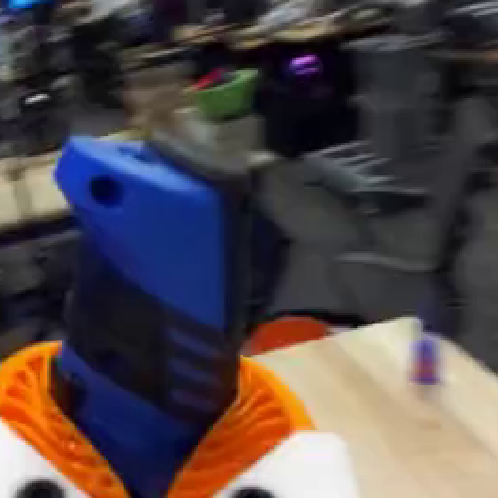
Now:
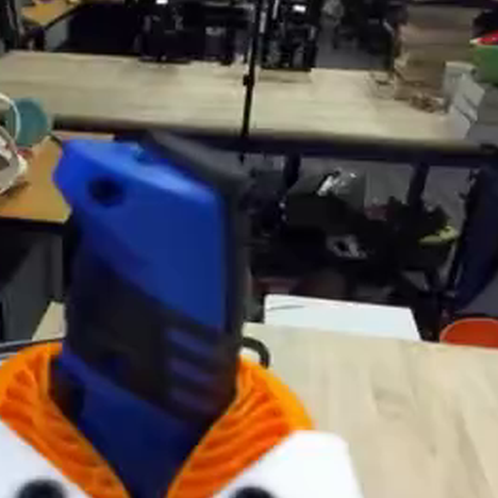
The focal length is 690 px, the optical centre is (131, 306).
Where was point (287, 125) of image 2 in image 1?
[64, 203]
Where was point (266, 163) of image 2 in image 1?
[61, 238]
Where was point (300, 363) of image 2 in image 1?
hidden
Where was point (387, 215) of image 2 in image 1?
hidden
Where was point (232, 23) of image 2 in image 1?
out of view
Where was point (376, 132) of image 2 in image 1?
hidden
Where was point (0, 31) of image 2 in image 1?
out of view
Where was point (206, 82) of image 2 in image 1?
out of view
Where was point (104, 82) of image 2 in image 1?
out of view
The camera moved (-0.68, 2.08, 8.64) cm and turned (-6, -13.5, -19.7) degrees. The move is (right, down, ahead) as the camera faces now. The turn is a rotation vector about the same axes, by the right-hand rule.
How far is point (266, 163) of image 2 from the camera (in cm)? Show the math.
Same point in image 1: (61, 238)
Lens distortion: small
Without the rotation = (61, 238) rotated by (6, 13.5, 19.7) degrees = (262, 172)
Parallax in y = 172 - 163 = 9 px, too small to triangulate
Depth by eye ≈ 346.9 cm
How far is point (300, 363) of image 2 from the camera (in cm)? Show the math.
Same point in image 1: hidden, so can't triangulate
Depth by eye ≈ 81.8 cm
